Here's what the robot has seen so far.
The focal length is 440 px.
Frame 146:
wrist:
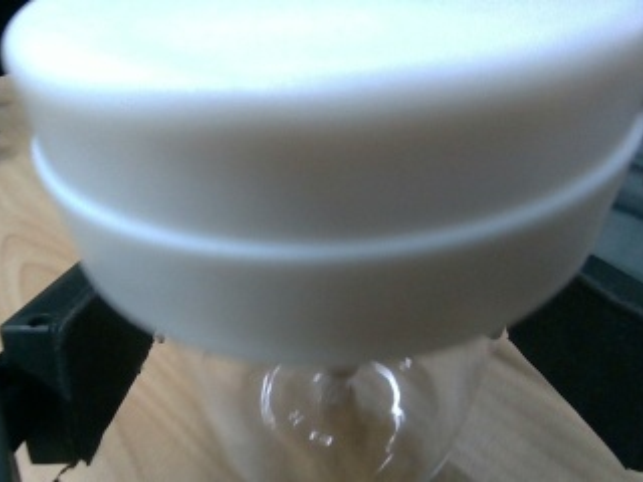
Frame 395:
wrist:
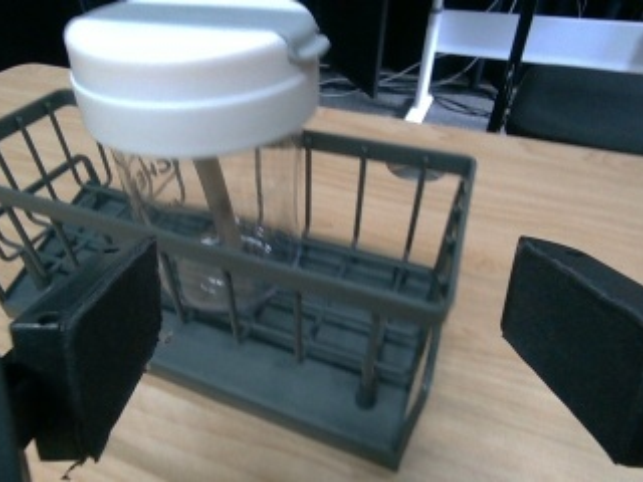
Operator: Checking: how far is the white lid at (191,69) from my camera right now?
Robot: 115 millimetres.
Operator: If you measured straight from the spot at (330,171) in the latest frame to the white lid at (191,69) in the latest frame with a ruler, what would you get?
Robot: 259 millimetres.
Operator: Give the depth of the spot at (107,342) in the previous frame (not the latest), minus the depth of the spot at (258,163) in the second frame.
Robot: -69 millimetres.
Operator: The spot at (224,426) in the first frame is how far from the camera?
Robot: 131 millimetres.
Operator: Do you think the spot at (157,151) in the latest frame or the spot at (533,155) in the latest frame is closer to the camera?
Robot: The spot at (157,151) in the latest frame.
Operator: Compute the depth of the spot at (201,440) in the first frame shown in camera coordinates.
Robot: 128 millimetres.
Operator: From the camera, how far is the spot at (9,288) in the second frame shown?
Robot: 246 millimetres.
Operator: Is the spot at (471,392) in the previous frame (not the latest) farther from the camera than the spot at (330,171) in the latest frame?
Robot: No.
